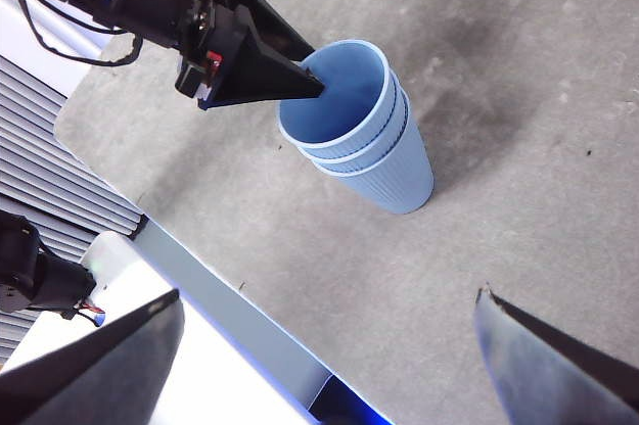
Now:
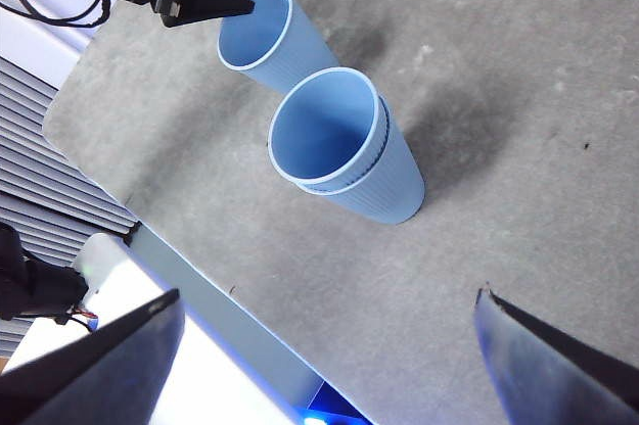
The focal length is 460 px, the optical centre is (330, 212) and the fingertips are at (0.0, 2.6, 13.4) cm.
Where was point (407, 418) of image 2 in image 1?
[414, 409]
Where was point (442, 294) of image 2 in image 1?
[449, 291]
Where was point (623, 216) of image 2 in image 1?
[623, 218]
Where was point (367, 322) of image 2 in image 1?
[375, 317]
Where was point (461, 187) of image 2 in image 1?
[469, 190]
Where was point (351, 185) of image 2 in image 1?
[365, 169]
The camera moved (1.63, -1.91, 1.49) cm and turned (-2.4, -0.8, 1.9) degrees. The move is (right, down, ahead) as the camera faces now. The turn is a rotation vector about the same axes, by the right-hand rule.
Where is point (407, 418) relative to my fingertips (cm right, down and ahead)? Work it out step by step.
Match in image 1: (414, 409)
Lens distortion: small
Corrected for the turn = (414, 409) rotated by (2.4, 0.8, -1.9) degrees = (425, 384)
Shift in y = 384 - 418 = -34 px
Pixels from centre = 384 - 212 = 172 px
Depth = (focal length * move down - pixels from centre * move ahead) / shift = (460 * (-1.91) - 172 * 1.49) / (-34) = (-878.6 - 256.28) / (-34) = -1134.88 / (-34) = 33.4 cm
Right of the camera = (x - centre x) * depth / focal length = (407 - 330) * 33.4 / 460 = 5.6 cm
Down from the camera = (y - centre y) * depth / focal length = (418 - 212) * 33.4 / 460 = 15.0 cm
From the fingertips = (right, down, depth) - fingertips = (5.6, 15.0, 33.4) - (0.0, 2.6, 13.4) = (5.6, 12.4, 20.0) cm
If I closed now, would that point be between the fingertips? no
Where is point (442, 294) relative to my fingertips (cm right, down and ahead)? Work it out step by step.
Match in image 1: (449, 291)
Lens distortion: small
Corrected for the turn = (449, 291) rotated by (2.4, 0.8, -1.9) degrees = (457, 267)
Shift in y = 267 - 294 = -27 px
Pixels from centre = 267 - 212 = 55 px
Depth = (focal length * move down - pixels from centre * move ahead) / shift = (460 * (-1.91) - 55 * 1.49) / (-27) = (-878.6 - 81.95) / (-27) = -960.55 / (-27) = 35.6 cm
Right of the camera = (x - centre x) * depth / focal length = (442 - 330) * 35.6 / 460 = 8.7 cm
Down from the camera = (y - centre y) * depth / focal length = (294 - 212) * 35.6 / 460 = 6.3 cm
From the fingertips = (right, down, depth) - fingertips = (8.7, 6.3, 35.6) - (0.0, 2.6, 13.4) = (8.7, 3.7, 22.2) cm
If I closed now, would that point be between the fingertips? no
